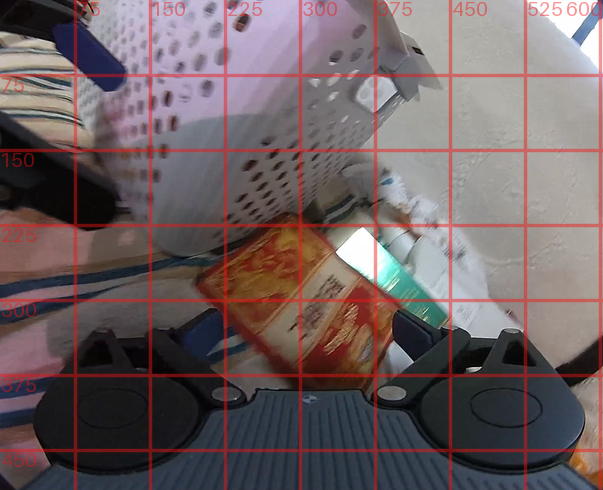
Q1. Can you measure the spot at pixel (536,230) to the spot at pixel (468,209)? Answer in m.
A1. 0.082m

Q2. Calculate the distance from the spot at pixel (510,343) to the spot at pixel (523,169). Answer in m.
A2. 0.246m

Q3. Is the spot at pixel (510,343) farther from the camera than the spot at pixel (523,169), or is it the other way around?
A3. the spot at pixel (523,169)

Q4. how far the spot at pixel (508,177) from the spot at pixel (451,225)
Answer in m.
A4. 0.084m

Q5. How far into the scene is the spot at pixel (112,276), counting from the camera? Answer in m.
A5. 0.123m

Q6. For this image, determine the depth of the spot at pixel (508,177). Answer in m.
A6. 0.228m

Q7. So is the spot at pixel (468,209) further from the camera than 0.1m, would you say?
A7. yes

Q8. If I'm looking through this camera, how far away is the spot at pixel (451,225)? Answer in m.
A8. 0.260m

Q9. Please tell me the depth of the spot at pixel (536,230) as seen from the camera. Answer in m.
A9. 0.220m

